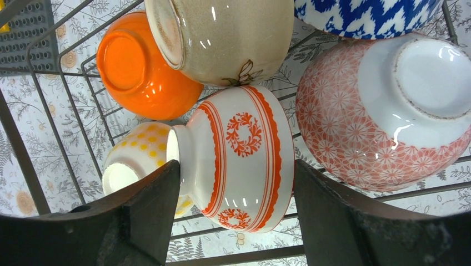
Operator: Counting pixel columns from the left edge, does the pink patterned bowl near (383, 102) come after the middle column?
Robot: yes
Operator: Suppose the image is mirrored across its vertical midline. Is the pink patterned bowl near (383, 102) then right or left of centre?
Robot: left
